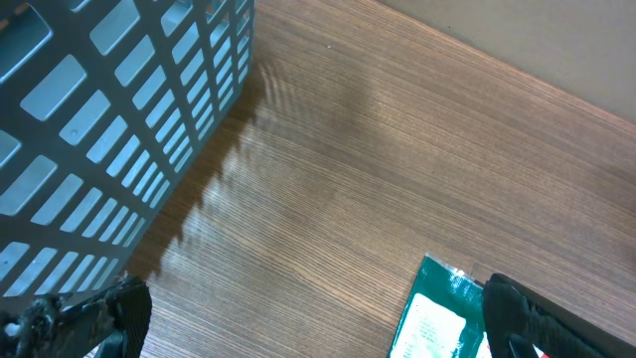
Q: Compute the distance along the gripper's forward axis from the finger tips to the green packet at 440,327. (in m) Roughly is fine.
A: About 0.14 metres.
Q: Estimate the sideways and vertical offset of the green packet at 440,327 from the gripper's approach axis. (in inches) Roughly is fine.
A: 5 inches right, 7 inches down.
